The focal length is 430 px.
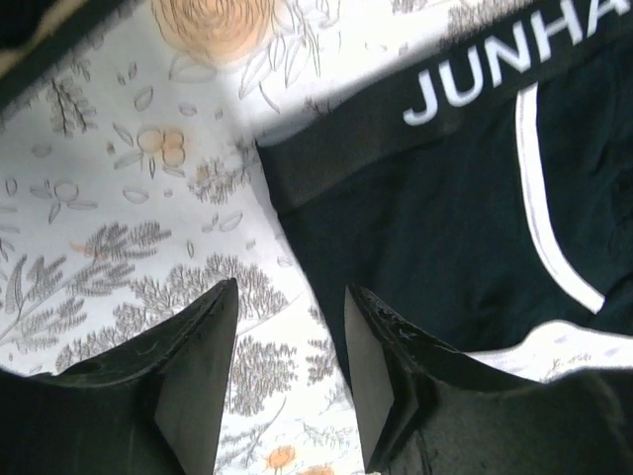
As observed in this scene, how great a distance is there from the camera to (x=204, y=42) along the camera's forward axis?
141 millimetres

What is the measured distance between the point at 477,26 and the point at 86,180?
158 mm

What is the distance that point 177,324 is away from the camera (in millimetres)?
100

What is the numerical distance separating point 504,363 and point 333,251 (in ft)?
0.51

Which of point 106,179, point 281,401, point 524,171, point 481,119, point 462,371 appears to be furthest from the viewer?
point 281,401

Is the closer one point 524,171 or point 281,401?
point 524,171

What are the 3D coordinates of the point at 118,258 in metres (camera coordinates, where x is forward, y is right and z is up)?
(0.170, -0.081, -0.009)

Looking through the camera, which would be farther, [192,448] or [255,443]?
[255,443]

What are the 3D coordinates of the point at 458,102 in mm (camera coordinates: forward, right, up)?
(167, 55, 52)

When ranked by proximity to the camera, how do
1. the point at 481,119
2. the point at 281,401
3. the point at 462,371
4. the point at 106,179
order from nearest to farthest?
the point at 462,371
the point at 106,179
the point at 481,119
the point at 281,401

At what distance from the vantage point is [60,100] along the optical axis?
0.450 ft

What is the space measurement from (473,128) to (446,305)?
0.10 metres

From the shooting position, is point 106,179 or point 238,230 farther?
point 238,230

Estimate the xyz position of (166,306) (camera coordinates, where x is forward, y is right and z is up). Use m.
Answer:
(0.186, -0.067, -0.031)

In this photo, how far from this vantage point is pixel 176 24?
0.447ft

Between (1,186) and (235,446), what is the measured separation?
0.608ft

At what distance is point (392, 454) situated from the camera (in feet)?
0.24

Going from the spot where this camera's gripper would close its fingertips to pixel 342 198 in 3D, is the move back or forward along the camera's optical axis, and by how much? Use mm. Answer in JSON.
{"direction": "forward", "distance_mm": 30}

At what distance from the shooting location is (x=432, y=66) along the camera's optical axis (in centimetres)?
16.2

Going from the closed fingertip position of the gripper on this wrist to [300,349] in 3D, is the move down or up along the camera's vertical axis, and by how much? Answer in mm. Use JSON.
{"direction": "down", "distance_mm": 38}

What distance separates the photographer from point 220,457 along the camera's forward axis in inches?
9.72

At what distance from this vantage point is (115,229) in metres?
0.16

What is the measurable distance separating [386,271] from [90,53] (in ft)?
0.49

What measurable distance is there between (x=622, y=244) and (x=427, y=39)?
6.41 inches

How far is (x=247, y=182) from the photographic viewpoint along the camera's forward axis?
0.17 metres

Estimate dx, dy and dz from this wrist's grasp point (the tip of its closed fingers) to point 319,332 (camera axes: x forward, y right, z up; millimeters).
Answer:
(71, 11, -29)

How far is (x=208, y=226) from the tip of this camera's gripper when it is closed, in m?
0.05
